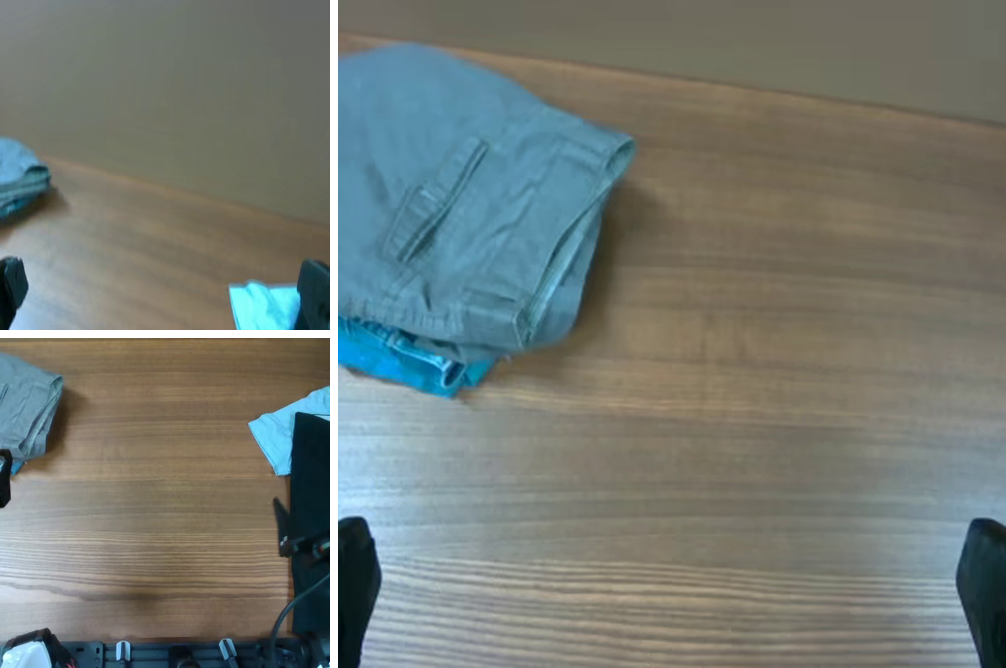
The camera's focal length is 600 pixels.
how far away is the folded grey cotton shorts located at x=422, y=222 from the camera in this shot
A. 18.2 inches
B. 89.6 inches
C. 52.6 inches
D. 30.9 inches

A

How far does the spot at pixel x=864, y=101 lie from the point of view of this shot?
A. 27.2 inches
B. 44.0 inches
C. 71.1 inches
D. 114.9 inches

A

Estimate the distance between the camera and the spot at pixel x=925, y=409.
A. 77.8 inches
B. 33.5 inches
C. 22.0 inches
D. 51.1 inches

C

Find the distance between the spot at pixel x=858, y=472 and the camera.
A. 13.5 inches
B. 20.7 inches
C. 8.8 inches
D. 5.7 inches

B

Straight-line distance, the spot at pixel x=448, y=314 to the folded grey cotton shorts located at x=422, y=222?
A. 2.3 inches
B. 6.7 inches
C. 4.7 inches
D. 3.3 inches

D

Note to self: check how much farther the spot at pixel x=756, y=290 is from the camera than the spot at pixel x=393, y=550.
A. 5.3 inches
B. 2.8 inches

A

